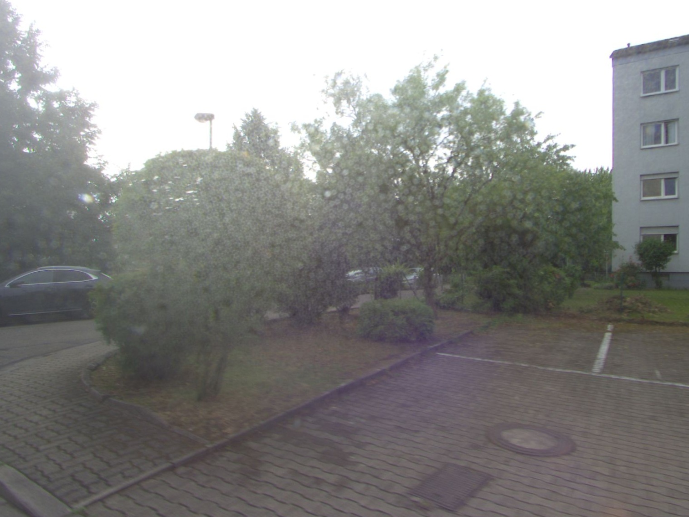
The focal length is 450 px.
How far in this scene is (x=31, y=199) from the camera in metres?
15.3

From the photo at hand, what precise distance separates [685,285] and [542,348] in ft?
67.5

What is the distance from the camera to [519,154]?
8755 mm

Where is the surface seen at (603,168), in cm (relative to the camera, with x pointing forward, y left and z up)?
(5575, -3307, 1106)

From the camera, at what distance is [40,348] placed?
28.1 ft

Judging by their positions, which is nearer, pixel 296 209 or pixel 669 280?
pixel 296 209

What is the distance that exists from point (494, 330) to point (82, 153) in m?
14.1

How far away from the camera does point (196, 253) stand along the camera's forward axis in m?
4.18

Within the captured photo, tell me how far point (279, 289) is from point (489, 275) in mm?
8318

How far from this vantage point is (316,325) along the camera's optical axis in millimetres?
10653

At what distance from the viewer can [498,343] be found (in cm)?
868

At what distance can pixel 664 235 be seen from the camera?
923 inches

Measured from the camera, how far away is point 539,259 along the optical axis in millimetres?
13066

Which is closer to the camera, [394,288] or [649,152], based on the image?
[394,288]

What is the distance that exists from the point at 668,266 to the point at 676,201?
10.9 feet

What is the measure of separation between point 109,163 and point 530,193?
1522 cm

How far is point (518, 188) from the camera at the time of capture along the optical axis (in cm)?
1027

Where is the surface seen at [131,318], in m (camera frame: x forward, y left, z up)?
(5.17, 2.40, -0.65)

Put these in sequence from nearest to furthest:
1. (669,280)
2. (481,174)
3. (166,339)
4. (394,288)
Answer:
(166,339) < (481,174) < (394,288) < (669,280)

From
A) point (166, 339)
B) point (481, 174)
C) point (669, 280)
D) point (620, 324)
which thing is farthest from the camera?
point (669, 280)

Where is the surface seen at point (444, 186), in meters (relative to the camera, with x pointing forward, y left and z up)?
(10.98, -2.49, 1.72)

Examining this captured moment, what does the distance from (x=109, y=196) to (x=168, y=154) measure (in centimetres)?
1518
